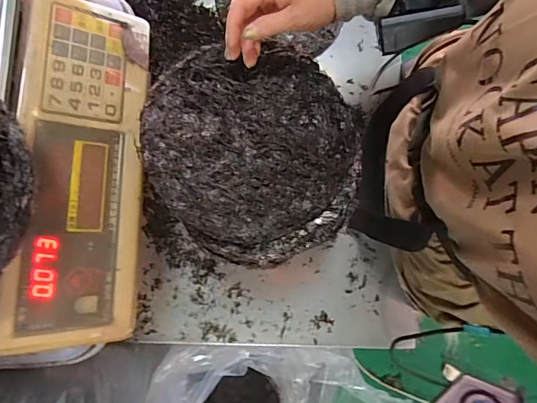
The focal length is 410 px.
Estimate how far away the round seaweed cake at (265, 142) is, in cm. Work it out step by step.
Endpoints: (141, 152), (359, 152)
Actual size: about 20.9 cm
Apparent size = 359 - 141 = 218 px
Distance = focal length * actual size / apparent size = 410 * 20.9 / 218 = 39.3 cm
